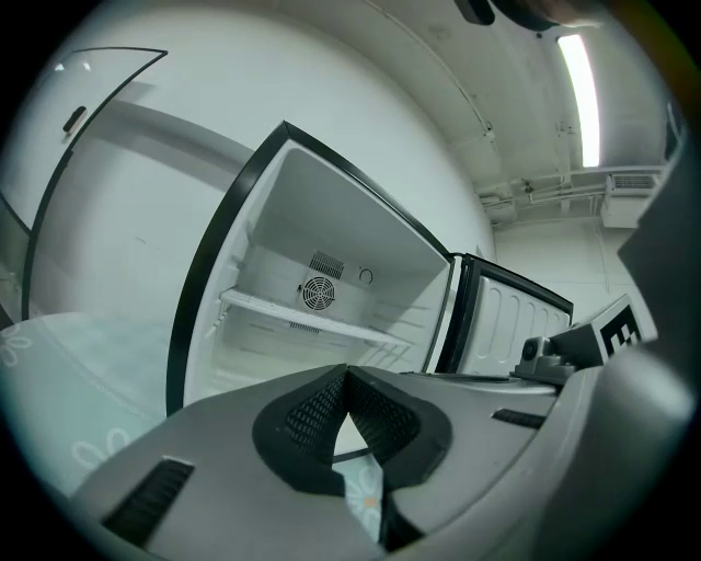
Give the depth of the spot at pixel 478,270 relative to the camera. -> 28.0 cm.
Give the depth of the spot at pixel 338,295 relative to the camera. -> 41.6 cm.
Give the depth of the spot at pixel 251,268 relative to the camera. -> 31.0 cm.
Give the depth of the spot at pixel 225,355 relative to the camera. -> 28.2 cm.
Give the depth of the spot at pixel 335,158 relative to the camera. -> 17.9 cm.
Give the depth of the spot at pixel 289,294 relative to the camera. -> 35.4 cm.
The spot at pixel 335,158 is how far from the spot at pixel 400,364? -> 38.8 cm.
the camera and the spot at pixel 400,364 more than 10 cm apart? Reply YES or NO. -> YES.
